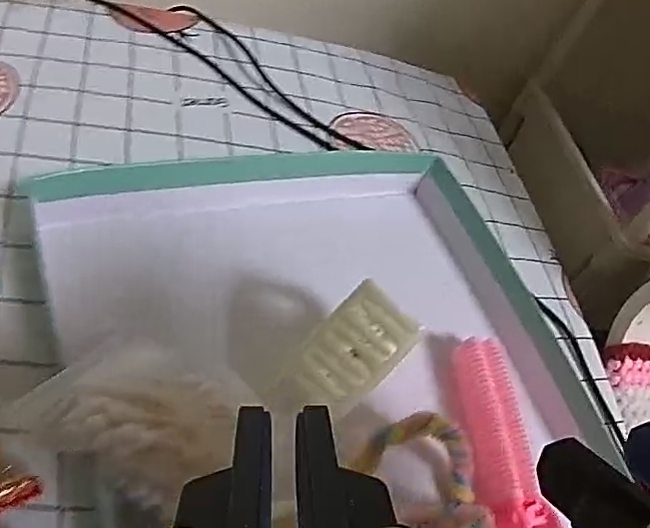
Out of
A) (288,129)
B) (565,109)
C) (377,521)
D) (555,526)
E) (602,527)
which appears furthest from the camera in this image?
(565,109)

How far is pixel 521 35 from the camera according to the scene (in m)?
0.52

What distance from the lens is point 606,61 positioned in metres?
0.54

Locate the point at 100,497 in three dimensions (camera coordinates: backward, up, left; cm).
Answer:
(-19.8, -8.3, 7.9)

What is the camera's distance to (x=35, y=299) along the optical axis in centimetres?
23.7

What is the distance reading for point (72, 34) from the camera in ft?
1.16

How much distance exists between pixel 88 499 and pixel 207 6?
1.245 ft

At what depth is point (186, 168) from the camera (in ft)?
0.91

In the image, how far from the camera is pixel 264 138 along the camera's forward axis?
35.8 cm

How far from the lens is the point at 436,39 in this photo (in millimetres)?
515

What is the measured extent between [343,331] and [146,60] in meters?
0.23

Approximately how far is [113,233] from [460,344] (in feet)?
0.56

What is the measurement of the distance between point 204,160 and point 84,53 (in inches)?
5.54

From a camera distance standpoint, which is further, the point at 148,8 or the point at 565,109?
the point at 565,109

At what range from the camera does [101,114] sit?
31.8 cm

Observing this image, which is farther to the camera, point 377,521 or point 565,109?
point 565,109

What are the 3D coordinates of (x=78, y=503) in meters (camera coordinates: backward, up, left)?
(-0.195, -0.086, 0.087)

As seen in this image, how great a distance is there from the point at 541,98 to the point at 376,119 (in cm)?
21.4

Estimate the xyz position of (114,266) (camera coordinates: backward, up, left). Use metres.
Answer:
(-0.258, -0.001, 0.092)

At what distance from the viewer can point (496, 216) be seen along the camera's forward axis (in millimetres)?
402

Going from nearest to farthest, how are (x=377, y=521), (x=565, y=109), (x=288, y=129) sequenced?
(x=377, y=521)
(x=288, y=129)
(x=565, y=109)

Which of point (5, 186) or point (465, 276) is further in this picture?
point (465, 276)
